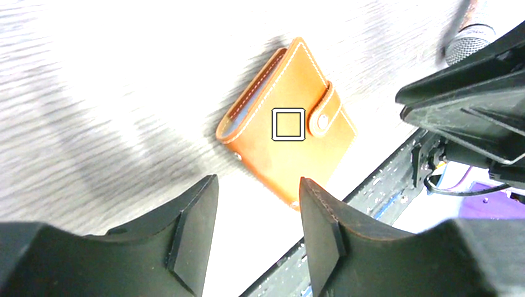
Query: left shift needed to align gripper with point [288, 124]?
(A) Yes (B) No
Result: B
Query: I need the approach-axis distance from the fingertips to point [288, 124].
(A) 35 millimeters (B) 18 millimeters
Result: A
